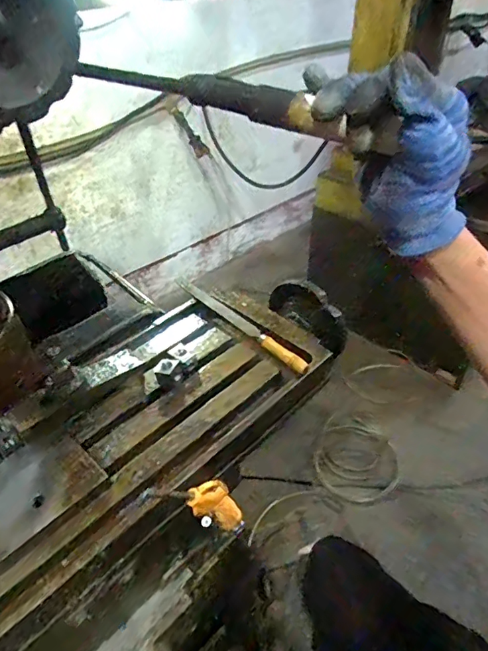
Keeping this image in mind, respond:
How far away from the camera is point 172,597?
58.3 cm

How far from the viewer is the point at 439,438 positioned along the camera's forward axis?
1660 mm

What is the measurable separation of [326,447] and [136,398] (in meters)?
1.10

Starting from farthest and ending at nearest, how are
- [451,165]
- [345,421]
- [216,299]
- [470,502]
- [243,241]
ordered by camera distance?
1. [243,241]
2. [345,421]
3. [470,502]
4. [216,299]
5. [451,165]

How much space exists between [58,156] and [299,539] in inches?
57.29

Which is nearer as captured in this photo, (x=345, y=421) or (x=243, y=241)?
(x=345, y=421)

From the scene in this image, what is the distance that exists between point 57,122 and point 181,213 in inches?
25.90

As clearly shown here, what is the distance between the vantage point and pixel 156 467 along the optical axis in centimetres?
53.7

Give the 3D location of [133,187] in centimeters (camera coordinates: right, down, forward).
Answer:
(-43.8, -54.6, 188.7)

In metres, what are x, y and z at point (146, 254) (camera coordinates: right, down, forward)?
(-0.431, -0.314, 2.093)

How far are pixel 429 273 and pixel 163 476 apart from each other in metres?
0.37

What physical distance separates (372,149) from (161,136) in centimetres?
169.8

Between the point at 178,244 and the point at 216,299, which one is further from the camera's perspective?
the point at 178,244

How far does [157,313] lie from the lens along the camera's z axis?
74.2 centimetres

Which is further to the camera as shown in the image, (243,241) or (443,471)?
(243,241)

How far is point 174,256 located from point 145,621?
1773mm

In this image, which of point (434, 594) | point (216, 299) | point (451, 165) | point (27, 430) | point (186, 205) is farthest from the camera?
point (186, 205)

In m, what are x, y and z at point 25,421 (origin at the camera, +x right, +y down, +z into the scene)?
(-0.244, 0.108, 0.530)

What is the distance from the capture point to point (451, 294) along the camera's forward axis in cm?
33.7

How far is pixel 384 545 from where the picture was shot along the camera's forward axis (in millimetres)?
1362

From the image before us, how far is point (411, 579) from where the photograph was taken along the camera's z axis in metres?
1.29

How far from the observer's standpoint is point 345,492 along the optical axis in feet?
4.79

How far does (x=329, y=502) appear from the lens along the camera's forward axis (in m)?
1.43
